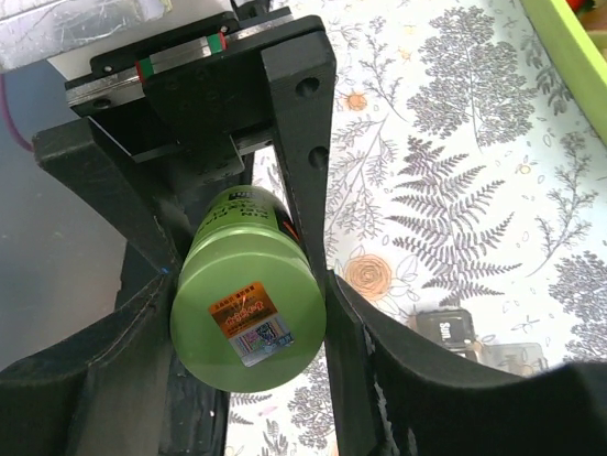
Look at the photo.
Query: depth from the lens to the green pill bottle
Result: 13.1cm
